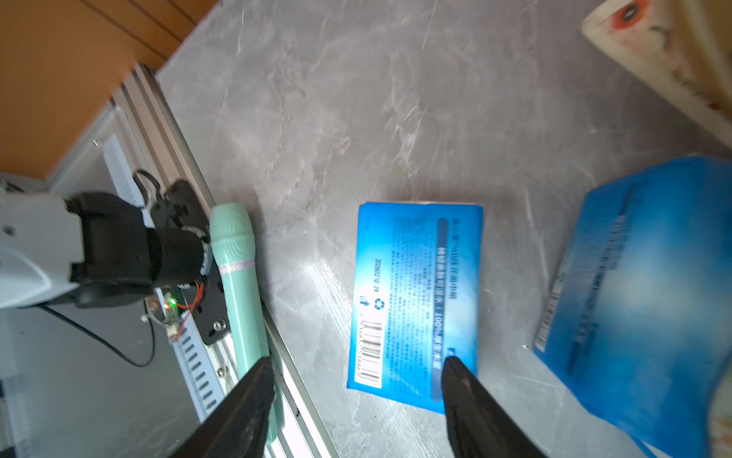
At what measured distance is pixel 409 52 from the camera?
270mm

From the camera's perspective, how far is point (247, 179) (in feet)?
1.037

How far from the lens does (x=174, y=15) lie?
37.5cm

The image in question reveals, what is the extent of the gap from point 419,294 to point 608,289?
4.02 inches

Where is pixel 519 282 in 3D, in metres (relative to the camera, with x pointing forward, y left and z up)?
(0.225, -0.130, -0.042)

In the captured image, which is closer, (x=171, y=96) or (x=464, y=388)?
(x=464, y=388)

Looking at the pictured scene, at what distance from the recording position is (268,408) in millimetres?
91

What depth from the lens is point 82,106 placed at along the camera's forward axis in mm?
398

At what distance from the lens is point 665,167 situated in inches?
5.52

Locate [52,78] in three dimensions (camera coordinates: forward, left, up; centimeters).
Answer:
(35.4, 45.1, 20.1)

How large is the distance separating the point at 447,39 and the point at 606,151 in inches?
6.70

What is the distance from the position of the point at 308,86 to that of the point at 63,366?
530mm

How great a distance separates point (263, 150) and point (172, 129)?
6.81 inches

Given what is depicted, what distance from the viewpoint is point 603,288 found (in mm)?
152

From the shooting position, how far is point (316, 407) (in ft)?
0.878

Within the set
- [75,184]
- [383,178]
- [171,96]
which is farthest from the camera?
[75,184]

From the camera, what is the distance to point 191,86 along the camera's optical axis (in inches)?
14.09

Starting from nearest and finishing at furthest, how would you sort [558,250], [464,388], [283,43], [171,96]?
1. [464,388]
2. [558,250]
3. [283,43]
4. [171,96]

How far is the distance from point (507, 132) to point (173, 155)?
1.374 ft

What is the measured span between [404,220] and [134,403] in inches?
16.72

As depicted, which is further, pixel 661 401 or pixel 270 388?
pixel 661 401

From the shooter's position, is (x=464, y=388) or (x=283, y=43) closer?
(x=464, y=388)

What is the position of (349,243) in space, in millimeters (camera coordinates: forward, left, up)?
(272, 18, -14)
